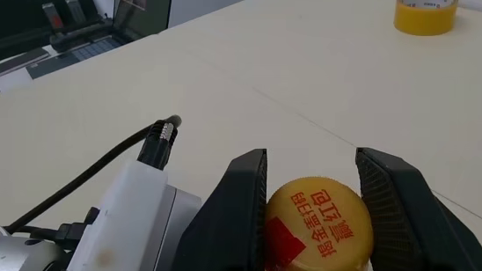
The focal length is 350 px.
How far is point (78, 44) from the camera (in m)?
0.940
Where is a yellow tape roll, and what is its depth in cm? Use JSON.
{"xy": [426, 12], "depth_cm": 50.2}
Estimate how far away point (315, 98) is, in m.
0.403
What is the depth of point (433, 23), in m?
0.506
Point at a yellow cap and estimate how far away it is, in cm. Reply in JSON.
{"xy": [318, 230], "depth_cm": 7.9}
